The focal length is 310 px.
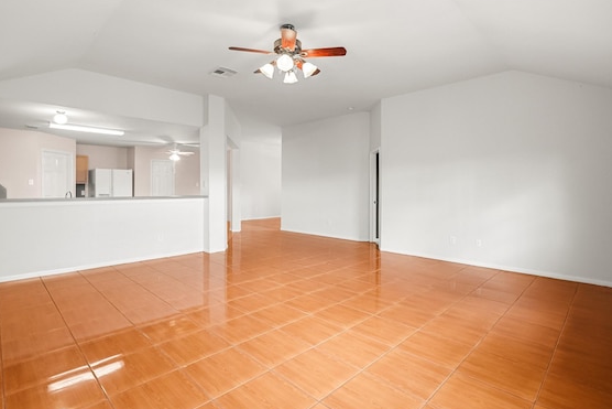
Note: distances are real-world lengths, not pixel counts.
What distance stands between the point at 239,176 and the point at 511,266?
6.94m

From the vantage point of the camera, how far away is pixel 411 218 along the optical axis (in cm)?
608

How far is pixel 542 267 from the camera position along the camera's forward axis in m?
4.73

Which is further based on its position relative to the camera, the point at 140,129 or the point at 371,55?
the point at 140,129

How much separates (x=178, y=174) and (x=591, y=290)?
1035 cm

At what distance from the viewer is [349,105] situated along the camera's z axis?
268 inches

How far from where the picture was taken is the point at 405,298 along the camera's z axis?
3.67m

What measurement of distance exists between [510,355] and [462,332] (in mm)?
405

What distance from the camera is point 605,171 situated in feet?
14.0

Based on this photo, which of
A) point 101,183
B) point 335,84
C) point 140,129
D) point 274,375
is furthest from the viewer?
point 101,183

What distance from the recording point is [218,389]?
6.26 ft

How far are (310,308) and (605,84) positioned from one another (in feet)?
15.4

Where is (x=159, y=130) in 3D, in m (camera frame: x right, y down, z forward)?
(-3.14, -1.57, 6.42)

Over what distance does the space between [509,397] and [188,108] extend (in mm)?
6029

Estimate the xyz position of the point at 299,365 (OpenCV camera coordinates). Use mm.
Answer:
(-48, 1143, 2212)

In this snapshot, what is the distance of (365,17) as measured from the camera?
3218 millimetres

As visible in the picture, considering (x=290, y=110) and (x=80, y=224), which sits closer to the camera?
(x=80, y=224)

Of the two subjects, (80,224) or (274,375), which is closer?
(274,375)

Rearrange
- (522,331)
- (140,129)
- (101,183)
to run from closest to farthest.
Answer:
(522,331) → (140,129) → (101,183)

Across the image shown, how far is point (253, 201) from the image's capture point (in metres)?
12.0

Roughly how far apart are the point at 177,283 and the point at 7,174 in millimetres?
5483

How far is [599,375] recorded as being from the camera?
7.32ft

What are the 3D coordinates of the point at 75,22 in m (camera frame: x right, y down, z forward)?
(-2.39, -1.88, 3.07)
